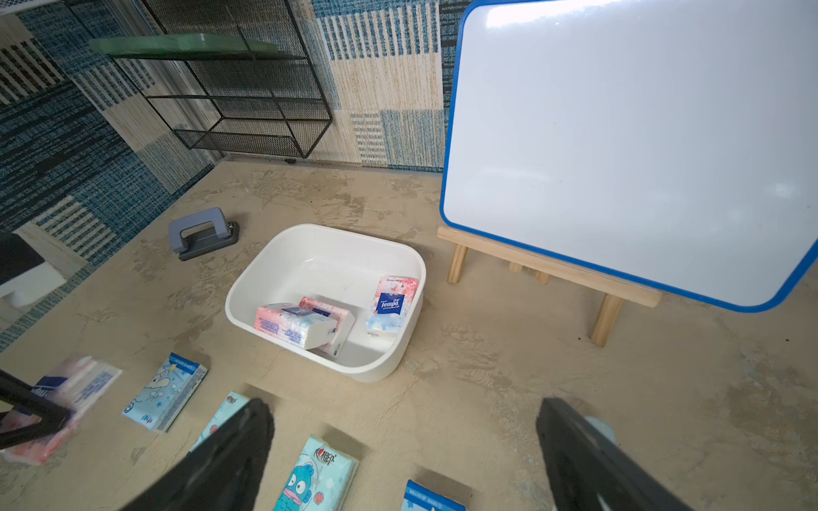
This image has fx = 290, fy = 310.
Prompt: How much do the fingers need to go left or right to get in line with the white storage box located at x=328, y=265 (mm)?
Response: Maybe 126 mm to the left.

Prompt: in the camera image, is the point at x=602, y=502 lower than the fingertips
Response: Yes.

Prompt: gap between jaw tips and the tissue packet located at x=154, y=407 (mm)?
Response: The tissue packet located at x=154, y=407 is 396 mm away.

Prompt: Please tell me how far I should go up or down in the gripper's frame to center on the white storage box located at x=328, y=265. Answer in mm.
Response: Go 136 mm down.

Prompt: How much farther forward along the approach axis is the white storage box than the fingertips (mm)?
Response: About 344 mm.

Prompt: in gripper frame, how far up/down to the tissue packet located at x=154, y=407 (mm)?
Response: It's 213 mm down in the gripper's frame.

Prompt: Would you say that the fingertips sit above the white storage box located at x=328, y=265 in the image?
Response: No.

